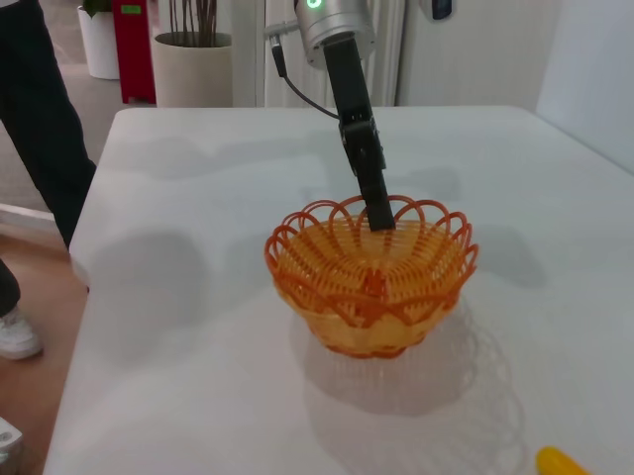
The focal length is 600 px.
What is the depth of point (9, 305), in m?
1.489
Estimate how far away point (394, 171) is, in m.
0.662
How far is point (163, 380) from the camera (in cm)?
36.0
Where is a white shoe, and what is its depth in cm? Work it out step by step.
Position in the image: (18, 333)
Edge pixels: (4, 316), (25, 358)
Size in pixels = sqrt((25 - 4)^2 + (358 - 316)^2) = 47 px
Real size ≈ 11.6 cm
Depth = focal length * real size / size in pixels = 600 * 11.6 / 47 = 148.1 cm
